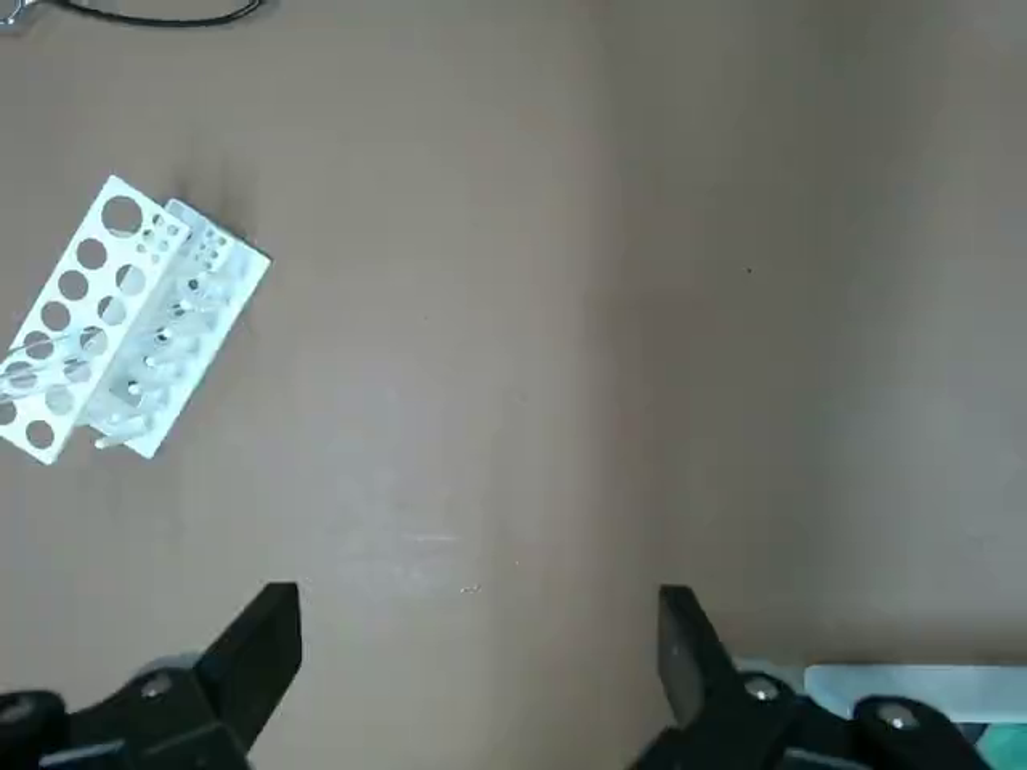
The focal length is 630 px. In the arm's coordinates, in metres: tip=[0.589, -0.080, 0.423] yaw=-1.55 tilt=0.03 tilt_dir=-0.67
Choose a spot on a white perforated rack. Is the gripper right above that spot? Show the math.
White perforated rack: pixel (129, 320)
Where the gripper would land: (505, 403)
Gap right in the image ≈ -0.282 m
Gap up in the image ≈ 0.078 m
Image right, in the arm's axes = (cos(yaw), sin(yaw)) = (cos(-1.55), sin(-1.55)) = (0.021, -1.000)
Image up, in the arm's axes = (-sin(yaw), cos(yaw)) = (1.000, 0.021)
Move = gap right × image right + gap up × image up = -0.282 × (0.021, -1.000) + 0.078 × (1.000, 0.021) = (0.072, 0.284) m
Target = tip + move = (0.589, -0.080) + (0.072, 0.284) = (0.661, 0.204) m
Length of the move = √(0.072² + 0.284²) = 0.293 m
Lined up (within 0.02 m)? 0.293 ≥ 0.02, so no
